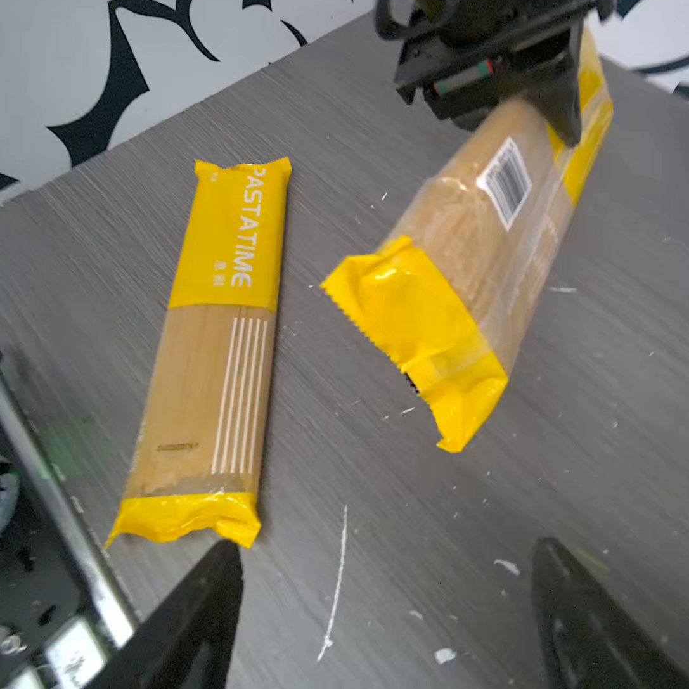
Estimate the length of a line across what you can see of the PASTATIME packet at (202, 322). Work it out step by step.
Actual span ≈ 28.9 cm
Opposite edges: (184, 536), (216, 165)
Apparent span = √((216 − 184)² + (536 − 165)²) = 372 px
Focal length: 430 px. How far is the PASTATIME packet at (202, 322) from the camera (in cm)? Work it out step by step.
Distance from the camera = focal length × actual span / apparent span = 430 × 28.9 / 372 = 33.4 cm
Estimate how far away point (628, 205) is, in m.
0.420
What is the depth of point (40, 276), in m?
0.370
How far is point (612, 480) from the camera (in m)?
0.295
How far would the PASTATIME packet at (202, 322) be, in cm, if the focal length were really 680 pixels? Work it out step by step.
Distance from the camera = focal length × actual span / apparent span = 680 × 28.9 / 372 = 52.8 cm
